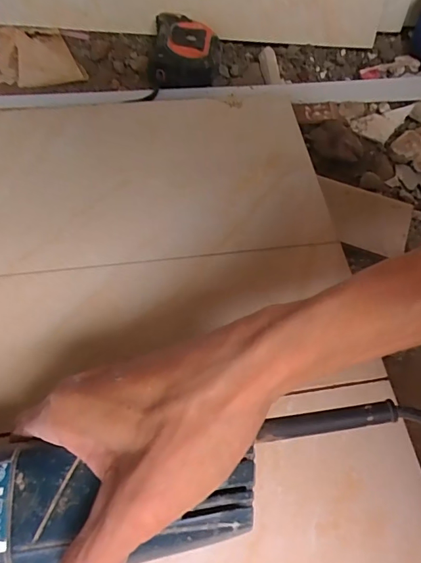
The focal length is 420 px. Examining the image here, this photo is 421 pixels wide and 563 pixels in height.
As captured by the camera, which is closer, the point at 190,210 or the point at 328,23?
the point at 190,210

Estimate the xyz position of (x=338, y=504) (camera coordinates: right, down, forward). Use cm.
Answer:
(7.9, 13.8, 25.9)

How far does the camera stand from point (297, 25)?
1.952ft

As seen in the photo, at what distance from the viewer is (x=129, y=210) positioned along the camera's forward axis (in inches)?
14.12

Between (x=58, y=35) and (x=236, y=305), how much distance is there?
43.6cm

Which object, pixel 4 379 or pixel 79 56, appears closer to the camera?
pixel 4 379

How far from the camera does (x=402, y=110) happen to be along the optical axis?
0.54m

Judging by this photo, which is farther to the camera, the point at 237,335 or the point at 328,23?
the point at 328,23

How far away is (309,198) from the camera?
14.77 inches

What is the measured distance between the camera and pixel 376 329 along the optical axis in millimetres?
193

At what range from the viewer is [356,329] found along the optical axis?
0.19 m

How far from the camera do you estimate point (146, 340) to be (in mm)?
302

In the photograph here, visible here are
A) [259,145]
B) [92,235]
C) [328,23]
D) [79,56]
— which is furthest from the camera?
[328,23]

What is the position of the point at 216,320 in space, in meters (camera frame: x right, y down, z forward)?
(0.004, 0.029, 0.313)

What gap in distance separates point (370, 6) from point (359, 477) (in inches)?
24.61

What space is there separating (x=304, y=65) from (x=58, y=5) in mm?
321

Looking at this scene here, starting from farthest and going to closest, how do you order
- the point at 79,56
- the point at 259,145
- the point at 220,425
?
the point at 79,56, the point at 259,145, the point at 220,425

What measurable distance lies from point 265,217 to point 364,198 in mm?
170

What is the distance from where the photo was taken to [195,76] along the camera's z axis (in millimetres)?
495

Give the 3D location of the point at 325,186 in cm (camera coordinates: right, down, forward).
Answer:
(12.9, -10.7, 46.9)

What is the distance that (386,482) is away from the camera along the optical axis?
266mm

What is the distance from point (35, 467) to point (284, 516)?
0.15 metres

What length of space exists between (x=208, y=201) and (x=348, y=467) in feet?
0.75
